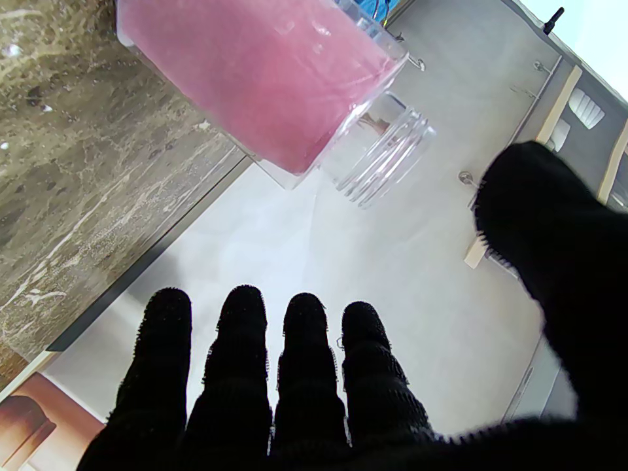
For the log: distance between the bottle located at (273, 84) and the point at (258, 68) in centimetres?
0.8 centimetres

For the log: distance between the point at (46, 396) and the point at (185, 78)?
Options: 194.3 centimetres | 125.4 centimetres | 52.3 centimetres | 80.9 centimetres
52.3 centimetres

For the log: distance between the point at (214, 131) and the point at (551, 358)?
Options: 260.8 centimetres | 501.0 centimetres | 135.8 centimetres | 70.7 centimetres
70.7 centimetres

